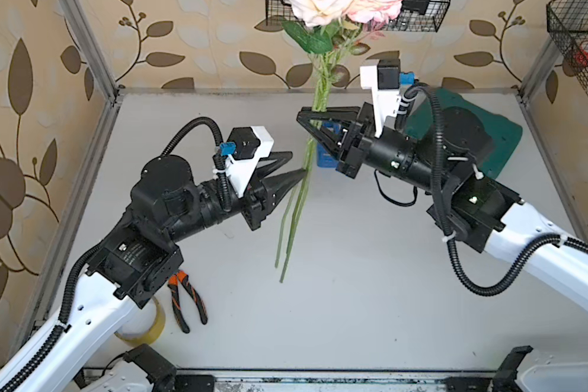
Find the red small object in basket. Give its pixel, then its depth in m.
(581, 55), 0.828 m
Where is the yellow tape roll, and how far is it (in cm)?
(153, 334), 80.2 cm
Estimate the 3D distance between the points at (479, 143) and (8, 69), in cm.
84.5
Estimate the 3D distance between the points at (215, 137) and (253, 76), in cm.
71.8
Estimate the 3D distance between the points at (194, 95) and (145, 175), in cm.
76.3
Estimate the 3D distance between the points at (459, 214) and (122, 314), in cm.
39.4
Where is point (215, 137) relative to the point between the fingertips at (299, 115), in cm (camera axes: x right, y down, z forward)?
-10.2, 2.9, -6.0
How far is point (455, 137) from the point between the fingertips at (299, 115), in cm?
20.4
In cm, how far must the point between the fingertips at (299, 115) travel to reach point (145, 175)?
21.2
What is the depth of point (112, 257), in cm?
49.6
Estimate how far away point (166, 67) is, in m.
1.207
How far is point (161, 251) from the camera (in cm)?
50.7
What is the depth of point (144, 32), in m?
1.117
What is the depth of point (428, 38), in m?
1.134
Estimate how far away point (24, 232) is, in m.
0.886
